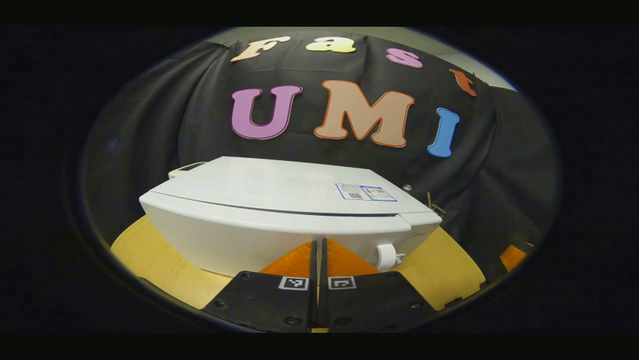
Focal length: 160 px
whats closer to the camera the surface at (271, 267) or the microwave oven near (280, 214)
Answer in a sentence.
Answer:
Of the surface at (271, 267) and the microwave oven near (280, 214), the lower depth value goes to the surface at (271, 267).
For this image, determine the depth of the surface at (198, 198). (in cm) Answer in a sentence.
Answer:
Along the camera's viewing axis, the surface at (198, 198) is 14.5 cm out.
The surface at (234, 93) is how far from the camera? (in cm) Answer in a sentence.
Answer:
Measured from the camera, the surface at (234, 93) is 50.0 cm away.
